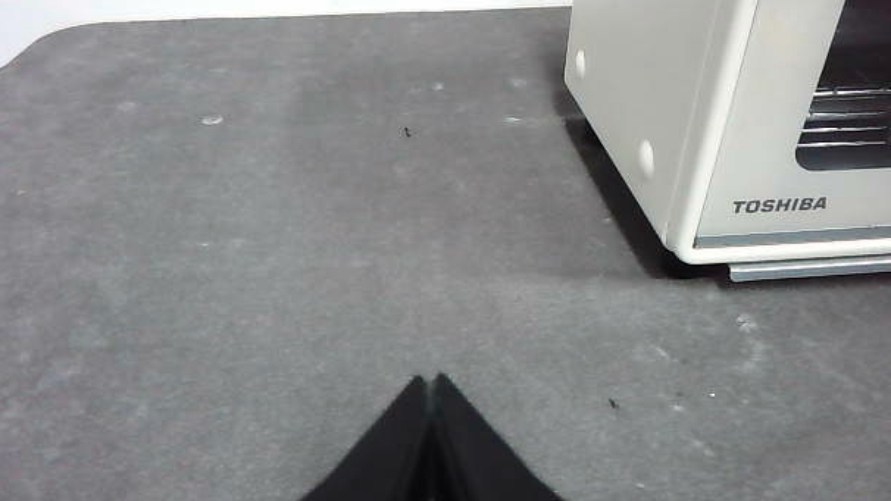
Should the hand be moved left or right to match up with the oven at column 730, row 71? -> right
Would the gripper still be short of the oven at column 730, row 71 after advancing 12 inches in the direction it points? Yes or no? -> no
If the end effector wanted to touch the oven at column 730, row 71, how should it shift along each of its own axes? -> right by 4.4 inches, up by 1.6 inches and forward by 6.0 inches
